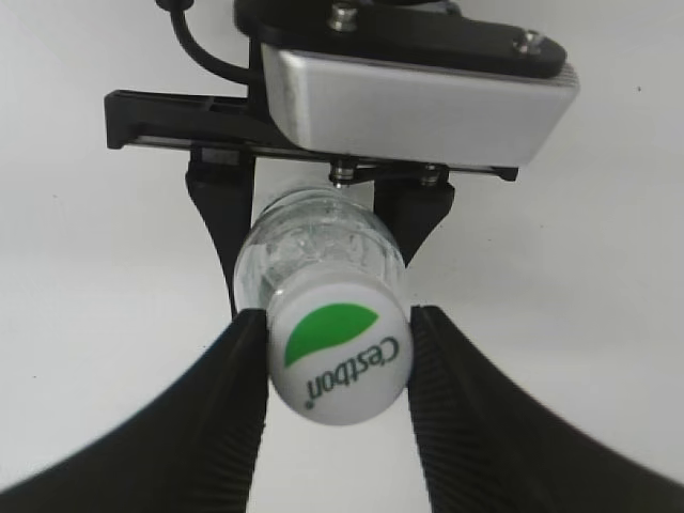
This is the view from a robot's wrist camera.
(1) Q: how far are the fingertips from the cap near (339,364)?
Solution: 1.2 cm
